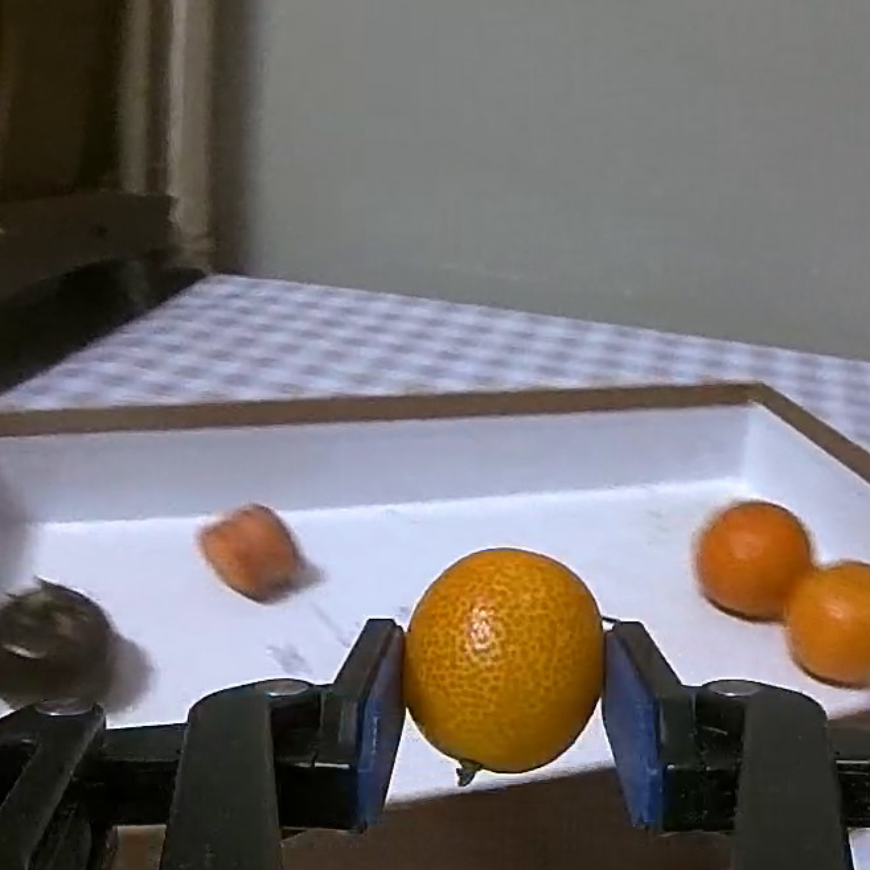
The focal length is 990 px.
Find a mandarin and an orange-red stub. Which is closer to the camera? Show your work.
Mandarin: at (504, 659), depth ≈ 14.0 cm
Orange-red stub: at (250, 549), depth ≈ 30.4 cm
Comparison: 14.0 < 30.4
Closer to the camera: mandarin
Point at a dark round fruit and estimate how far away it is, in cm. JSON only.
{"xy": [48, 645], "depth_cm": 23.8}
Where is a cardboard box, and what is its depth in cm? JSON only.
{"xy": [376, 474], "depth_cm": 37.4}
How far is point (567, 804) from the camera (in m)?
0.19
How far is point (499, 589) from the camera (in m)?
0.15
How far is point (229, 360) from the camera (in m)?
0.54
